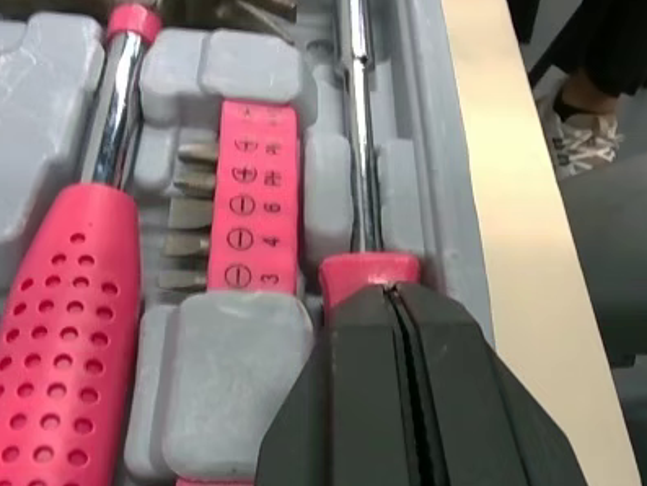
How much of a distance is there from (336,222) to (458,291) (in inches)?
1.13

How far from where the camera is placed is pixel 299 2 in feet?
0.565

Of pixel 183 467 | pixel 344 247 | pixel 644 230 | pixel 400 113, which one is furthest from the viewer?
pixel 644 230

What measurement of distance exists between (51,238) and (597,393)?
0.368 ft

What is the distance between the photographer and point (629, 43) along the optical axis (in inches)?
33.87

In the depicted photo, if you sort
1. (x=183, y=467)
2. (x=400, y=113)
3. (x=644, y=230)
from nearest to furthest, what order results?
(x=183, y=467) < (x=400, y=113) < (x=644, y=230)

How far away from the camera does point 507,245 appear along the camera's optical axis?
0.149 m

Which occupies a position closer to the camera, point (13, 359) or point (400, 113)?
point (13, 359)

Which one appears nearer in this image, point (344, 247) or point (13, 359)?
point (13, 359)

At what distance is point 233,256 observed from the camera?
0.390ft

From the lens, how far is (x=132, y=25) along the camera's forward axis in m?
0.150

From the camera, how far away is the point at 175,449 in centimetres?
9.9

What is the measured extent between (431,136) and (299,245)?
0.127ft

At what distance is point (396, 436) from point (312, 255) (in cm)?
6.9

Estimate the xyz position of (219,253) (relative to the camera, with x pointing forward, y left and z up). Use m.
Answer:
(0.119, 0.020, -0.002)

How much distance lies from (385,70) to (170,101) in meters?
0.055

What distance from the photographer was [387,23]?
17.0cm

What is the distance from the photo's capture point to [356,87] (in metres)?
0.152

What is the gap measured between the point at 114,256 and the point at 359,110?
6.4 cm

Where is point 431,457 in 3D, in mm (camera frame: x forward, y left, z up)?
(61, -10, -20)

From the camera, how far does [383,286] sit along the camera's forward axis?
0.099 metres

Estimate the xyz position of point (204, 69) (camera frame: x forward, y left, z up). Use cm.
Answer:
(14.3, 2.7, 3.8)

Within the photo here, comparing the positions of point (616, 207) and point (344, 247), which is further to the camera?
point (616, 207)
